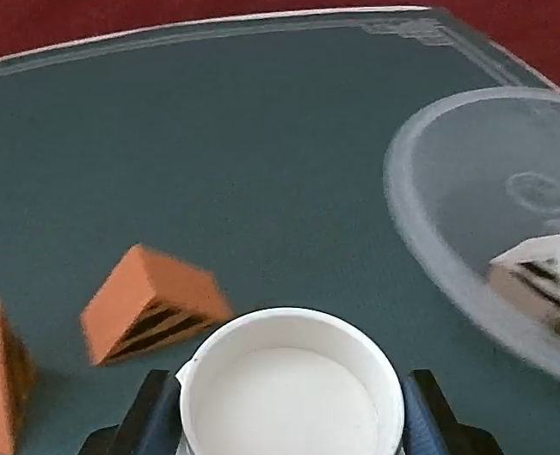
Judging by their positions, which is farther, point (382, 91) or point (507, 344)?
point (382, 91)

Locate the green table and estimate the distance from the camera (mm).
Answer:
(206,121), 331 mm

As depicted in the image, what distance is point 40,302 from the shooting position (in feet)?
0.71

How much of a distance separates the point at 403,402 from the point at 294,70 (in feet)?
1.05

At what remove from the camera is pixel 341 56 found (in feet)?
1.34

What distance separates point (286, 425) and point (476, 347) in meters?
0.11

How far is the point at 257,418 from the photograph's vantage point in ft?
0.38

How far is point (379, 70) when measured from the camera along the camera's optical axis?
1.288 feet

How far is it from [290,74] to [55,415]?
0.29 meters

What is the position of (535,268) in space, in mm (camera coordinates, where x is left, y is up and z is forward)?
(-111, -18, 211)

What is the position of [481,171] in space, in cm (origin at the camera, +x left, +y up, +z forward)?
(-10.8, 3.1, 27.1)

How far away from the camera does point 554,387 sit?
0.18m

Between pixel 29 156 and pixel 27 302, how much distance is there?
0.418ft

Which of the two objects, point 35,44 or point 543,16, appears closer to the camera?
point 35,44

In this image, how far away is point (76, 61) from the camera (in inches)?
16.39

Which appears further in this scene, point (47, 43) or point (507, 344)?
point (47, 43)

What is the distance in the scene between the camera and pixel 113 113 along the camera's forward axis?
343mm

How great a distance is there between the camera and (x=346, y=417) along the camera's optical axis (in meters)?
0.12
